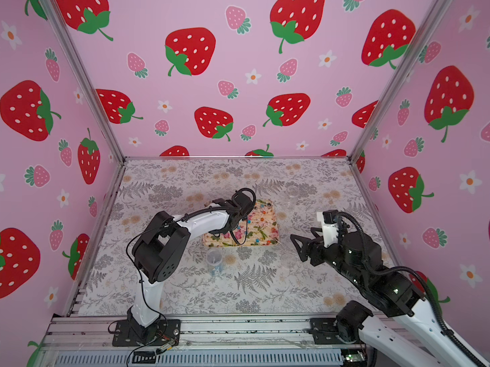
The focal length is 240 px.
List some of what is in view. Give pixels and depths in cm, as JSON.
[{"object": "clear jar blue candies", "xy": [215, 264], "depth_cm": 79.1}, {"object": "aluminium front rail", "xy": [69, 341], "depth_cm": 74.3}]
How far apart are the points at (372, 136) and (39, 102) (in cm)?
130.4
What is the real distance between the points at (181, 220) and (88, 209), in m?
0.645
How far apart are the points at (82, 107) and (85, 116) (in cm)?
4.0
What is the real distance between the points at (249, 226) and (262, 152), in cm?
44.3
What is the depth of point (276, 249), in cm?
92.9
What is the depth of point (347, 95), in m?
1.017
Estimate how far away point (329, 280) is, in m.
0.860
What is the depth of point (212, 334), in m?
0.762
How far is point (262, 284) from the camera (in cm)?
85.3
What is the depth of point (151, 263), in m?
0.512
